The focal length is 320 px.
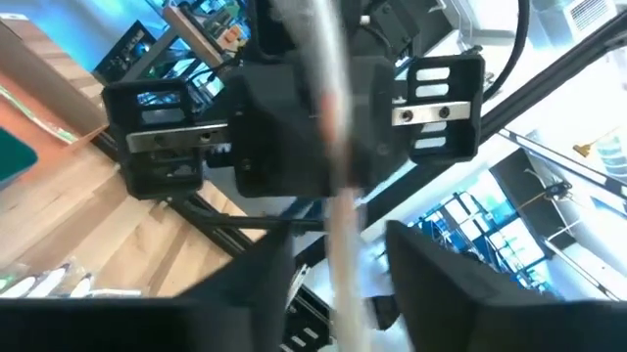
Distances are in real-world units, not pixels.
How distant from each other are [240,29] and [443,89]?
2.18 meters

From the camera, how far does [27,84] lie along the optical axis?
1.723ft

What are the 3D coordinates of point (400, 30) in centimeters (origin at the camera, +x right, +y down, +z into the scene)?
(6.0, -10.6, 22.5)

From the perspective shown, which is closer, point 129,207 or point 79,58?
point 129,207

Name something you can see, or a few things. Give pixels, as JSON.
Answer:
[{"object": "toothbrush", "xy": [333, 147]}]

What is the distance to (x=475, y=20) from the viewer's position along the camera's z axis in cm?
387.7

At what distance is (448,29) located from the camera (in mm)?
4192

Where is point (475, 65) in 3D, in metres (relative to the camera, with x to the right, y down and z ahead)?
(0.082, -0.058, 0.161)

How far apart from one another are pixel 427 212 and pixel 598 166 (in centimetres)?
237.0

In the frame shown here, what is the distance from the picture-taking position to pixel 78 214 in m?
0.47

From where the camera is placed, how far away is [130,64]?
7.064 feet

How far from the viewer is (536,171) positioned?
14.820 ft

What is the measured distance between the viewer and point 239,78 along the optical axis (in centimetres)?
13.5

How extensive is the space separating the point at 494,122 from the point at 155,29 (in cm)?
239.1

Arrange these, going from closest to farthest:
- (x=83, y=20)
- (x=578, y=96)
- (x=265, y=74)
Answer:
(x=265, y=74) → (x=83, y=20) → (x=578, y=96)

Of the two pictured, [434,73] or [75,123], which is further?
[75,123]

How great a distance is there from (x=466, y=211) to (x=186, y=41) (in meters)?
4.41

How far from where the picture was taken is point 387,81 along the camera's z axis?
5.69 inches
